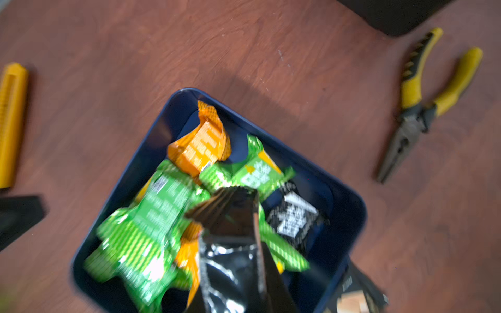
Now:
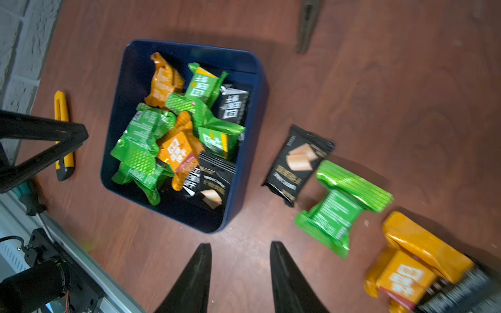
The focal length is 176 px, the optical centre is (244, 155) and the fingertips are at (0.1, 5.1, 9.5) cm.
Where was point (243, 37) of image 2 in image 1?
[317, 130]
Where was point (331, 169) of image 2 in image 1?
out of view
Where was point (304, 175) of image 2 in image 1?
out of view
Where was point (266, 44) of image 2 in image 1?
[342, 153]
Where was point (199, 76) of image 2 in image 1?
[260, 162]
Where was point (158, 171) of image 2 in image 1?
[168, 277]
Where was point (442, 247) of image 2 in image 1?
out of view
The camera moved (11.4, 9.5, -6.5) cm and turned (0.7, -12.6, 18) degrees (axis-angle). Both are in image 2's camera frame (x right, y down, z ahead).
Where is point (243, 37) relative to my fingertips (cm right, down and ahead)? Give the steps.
Match in image 1: (317, 130)
Lens distortion: small
With the camera's turn undone = (317, 130) rotated by (-0.7, 12.6, -18) degrees = (354, 99)
Shift in x = 354 - 243 = 111 px
Pixels from centre = 354 - 244 = 110 px
Depth = (focal length * move right - pixels from centre * move ahead) / shift = (176 * 11.4 - 110 * (-6.5)) / 111 = (2006.4 - (-715)) / 111 = 2721.4 / 111 = 24.5 cm
Right of the camera ~ -0.1 cm
Down from the camera ~ -15.3 cm
From the fingertips = (right, down, depth) - fingertips = (-0.1, -15.3, 24.5) - (0.1, 5.1, 9.5) = (-0.2, -20.4, 15.0) cm
Would closing now pinch that exact spot? no
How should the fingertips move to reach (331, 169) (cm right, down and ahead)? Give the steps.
Match in image 1: out of view, so can't triangulate
Depth by eye ~ 19.3 cm
Right of the camera = (x - centre x) * depth / focal length = (331 - 244) * 19.3 / 176 = 9.5 cm
Down from the camera = (y - centre y) * depth / focal length = (169 - 155) * 19.3 / 176 = 1.5 cm
From the fingertips = (right, down, depth) - fingertips = (9.5, 1.5, 19.3) - (0.1, 5.1, 9.5) = (9.4, -3.6, 9.8) cm
Would closing now pinch that exact spot? no
